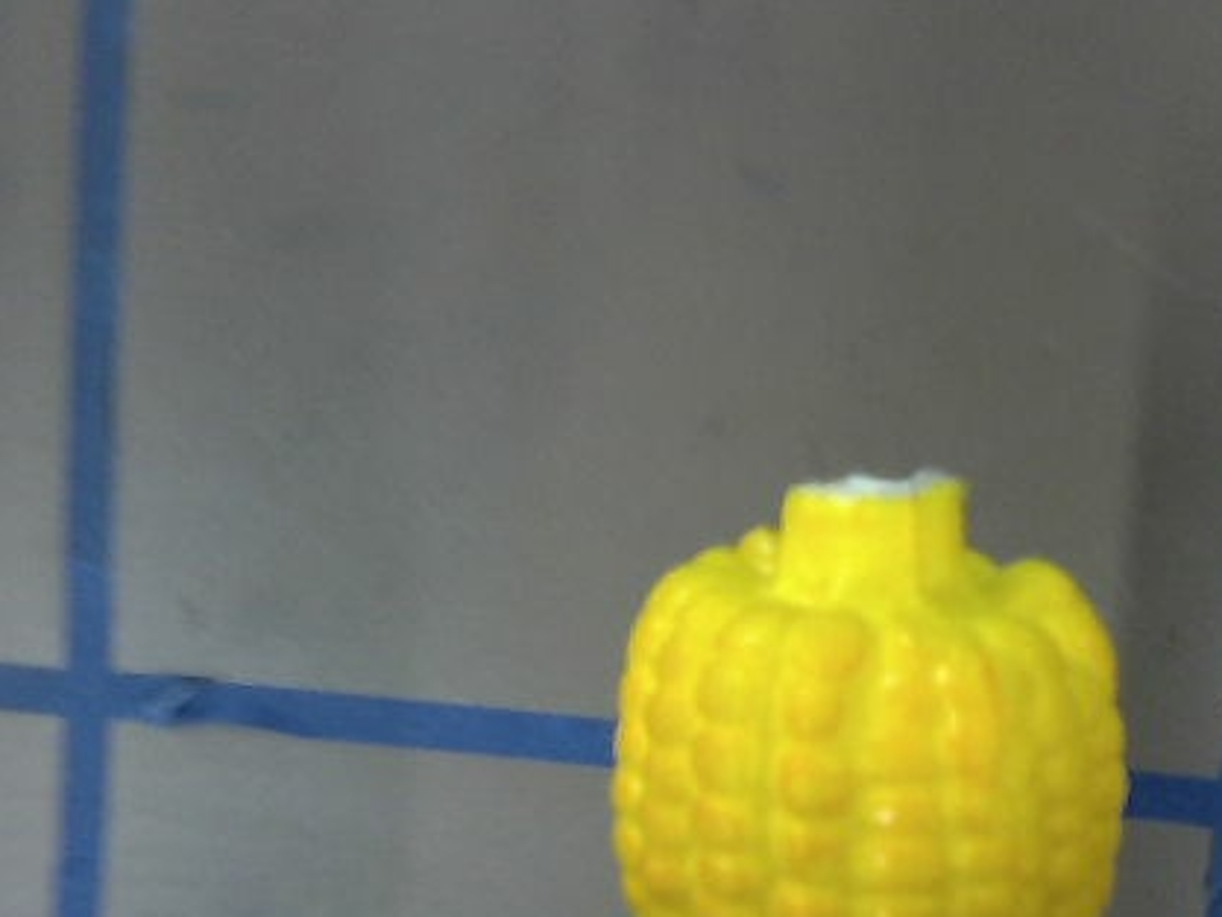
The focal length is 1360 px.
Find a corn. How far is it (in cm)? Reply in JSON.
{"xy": [871, 783], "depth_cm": 11.2}
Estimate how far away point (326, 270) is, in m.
0.269
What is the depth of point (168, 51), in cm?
26.6
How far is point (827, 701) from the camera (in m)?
0.113
